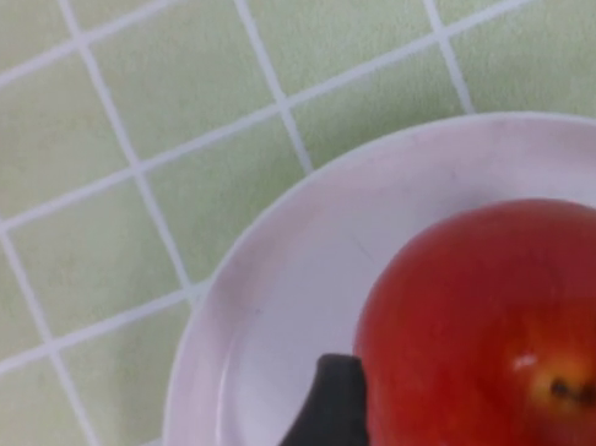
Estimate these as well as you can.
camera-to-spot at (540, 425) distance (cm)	14
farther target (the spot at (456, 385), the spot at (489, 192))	spot at (489, 192)
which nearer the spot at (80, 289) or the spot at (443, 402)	spot at (443, 402)
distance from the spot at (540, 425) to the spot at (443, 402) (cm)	2
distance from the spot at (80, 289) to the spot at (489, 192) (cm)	13
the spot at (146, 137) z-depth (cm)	23
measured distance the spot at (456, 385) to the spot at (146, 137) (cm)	13
